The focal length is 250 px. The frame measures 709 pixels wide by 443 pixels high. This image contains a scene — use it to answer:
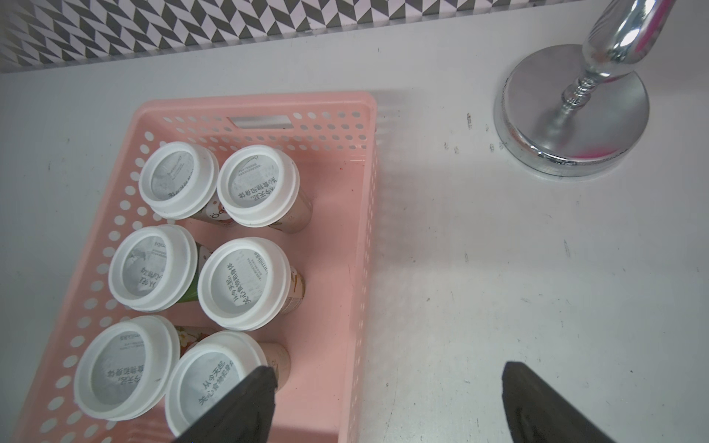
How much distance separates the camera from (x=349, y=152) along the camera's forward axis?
286 mm

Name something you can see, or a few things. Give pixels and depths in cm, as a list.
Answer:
- cup (215, 384): 18.4 cm

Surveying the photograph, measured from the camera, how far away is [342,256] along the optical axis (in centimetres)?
27.2

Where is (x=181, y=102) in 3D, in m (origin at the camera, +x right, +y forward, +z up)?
(-0.192, 0.249, 0.121)

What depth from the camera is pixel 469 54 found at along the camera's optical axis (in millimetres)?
328

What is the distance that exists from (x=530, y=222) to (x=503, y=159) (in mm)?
73

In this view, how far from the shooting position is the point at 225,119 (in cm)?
24.6

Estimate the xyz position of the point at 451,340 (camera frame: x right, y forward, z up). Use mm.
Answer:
(77, 240, -98)

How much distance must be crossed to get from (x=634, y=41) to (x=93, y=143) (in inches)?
25.01

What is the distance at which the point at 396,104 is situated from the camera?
32.0cm

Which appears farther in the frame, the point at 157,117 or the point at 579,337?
the point at 157,117

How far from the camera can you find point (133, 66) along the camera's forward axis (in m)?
0.40

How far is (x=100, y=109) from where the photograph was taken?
0.38 metres

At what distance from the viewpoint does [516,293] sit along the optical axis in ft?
0.81

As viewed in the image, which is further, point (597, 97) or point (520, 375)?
point (597, 97)

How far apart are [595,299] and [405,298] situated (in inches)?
7.06

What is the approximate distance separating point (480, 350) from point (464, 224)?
117 mm

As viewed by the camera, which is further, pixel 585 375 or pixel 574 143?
pixel 574 143
